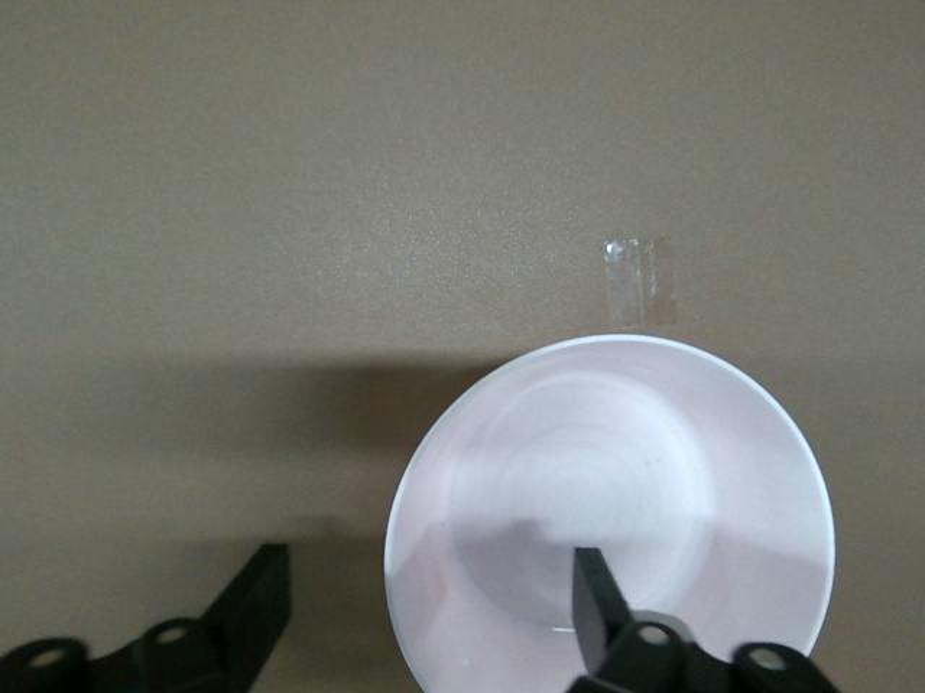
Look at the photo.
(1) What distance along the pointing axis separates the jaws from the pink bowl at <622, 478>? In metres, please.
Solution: 0.018 m.
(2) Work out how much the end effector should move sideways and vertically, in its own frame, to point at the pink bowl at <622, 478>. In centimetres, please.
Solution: 6.0 cm right; 2.0 cm up.
